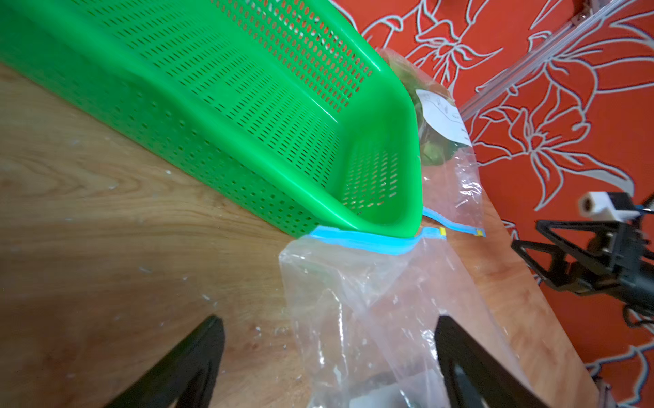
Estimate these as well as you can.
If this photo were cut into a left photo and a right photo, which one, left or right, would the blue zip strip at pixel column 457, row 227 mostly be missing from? left
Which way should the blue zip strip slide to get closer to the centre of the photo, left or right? left
